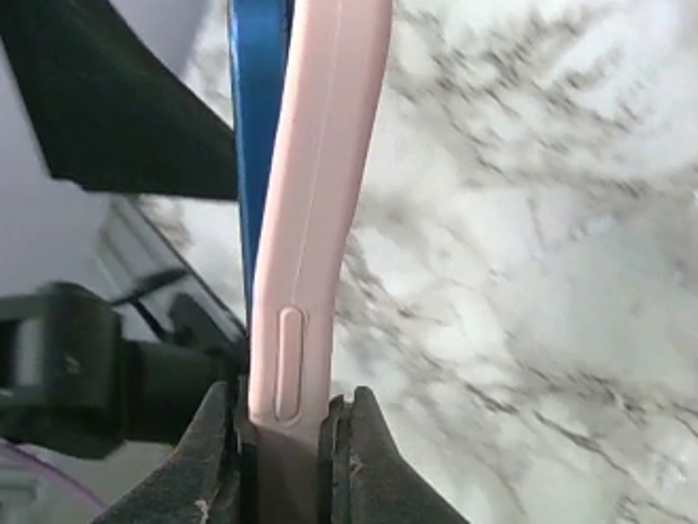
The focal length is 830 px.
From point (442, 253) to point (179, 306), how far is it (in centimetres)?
26.2

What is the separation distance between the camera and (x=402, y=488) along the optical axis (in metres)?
0.094

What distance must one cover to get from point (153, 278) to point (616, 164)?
15.74 inches

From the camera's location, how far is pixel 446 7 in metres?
0.425

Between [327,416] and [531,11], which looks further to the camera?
[531,11]

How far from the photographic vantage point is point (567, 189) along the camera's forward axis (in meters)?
0.340

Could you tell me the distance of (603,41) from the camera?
34.0 cm

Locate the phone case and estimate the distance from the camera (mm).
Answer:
(319, 211), 106 mm

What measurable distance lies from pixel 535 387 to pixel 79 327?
0.251m

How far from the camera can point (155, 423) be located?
490 millimetres

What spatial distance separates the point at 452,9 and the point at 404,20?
0.040m

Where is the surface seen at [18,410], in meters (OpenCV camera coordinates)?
(-0.173, 0.078, 0.429)

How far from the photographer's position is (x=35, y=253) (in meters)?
0.745

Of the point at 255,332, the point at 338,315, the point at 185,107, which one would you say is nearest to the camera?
the point at 255,332

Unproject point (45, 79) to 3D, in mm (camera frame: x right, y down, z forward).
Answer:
(-81, -48, 222)

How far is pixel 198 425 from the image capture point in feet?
0.388

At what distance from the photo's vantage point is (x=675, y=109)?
0.306m

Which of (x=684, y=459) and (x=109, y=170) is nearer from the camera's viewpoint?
(x=109, y=170)
